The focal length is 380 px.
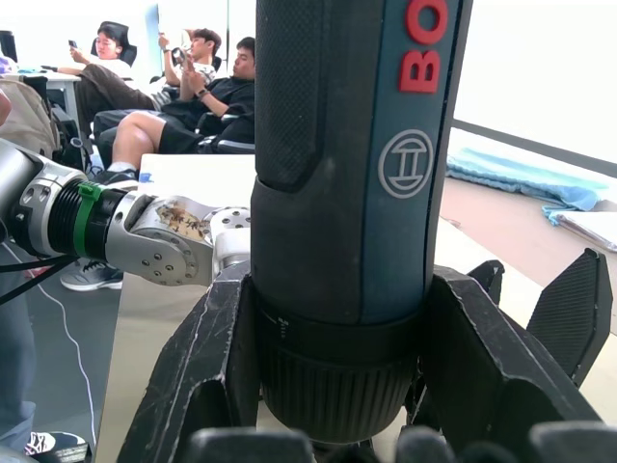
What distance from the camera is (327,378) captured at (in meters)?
0.07

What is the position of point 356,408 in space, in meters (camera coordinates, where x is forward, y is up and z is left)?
(0.078, -0.038, -0.010)

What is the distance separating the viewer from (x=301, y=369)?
0.08 m

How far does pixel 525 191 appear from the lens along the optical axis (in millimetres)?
701

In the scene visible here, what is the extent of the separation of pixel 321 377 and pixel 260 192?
38mm

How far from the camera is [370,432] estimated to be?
0.08m

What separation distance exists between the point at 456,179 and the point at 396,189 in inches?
30.12

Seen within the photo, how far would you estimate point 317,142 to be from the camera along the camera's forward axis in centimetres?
6.2

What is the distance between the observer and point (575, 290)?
0.14 metres

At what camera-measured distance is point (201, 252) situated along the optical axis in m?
0.26

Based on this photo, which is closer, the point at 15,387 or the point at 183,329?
the point at 183,329

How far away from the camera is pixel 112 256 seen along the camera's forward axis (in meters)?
0.26

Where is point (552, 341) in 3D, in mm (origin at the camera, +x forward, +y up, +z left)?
(153, -47, -100)

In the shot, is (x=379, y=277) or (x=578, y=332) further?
(x=578, y=332)

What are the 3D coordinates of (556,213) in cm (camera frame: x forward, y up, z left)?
(59.5, 2.1, -39.4)

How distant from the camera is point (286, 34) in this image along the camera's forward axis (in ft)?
0.20

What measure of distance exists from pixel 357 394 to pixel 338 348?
0.01 metres

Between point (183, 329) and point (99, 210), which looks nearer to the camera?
point (183, 329)

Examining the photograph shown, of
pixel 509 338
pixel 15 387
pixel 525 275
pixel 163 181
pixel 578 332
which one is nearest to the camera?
pixel 509 338

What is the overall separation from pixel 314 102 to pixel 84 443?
3.859 feet

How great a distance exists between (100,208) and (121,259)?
38 millimetres

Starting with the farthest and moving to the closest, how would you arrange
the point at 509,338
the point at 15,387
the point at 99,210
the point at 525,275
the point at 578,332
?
the point at 15,387 → the point at 525,275 → the point at 99,210 → the point at 578,332 → the point at 509,338

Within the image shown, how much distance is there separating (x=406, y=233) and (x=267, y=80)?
36mm
